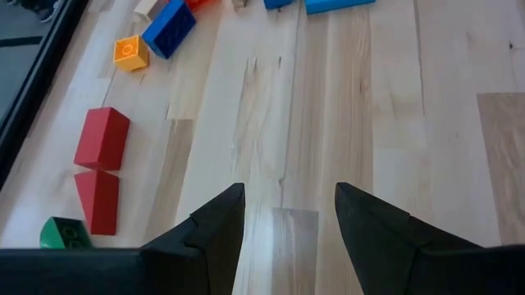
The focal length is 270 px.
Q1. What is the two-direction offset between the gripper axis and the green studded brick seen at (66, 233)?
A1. 19.0 centimeters left, then 9.7 centimeters down

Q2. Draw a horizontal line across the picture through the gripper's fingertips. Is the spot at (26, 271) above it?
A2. no

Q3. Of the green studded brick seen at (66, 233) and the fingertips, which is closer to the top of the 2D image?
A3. the fingertips

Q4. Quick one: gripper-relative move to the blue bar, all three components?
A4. 12.2 centimeters left, then 8.5 centimeters up, then 24.2 centimeters forward

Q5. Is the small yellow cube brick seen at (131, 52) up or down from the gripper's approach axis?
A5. up

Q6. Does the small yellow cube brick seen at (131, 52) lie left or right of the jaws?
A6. left

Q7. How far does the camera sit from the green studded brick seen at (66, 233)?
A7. 23.7 centimeters

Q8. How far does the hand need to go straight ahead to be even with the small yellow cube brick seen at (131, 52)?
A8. 23.7 centimeters

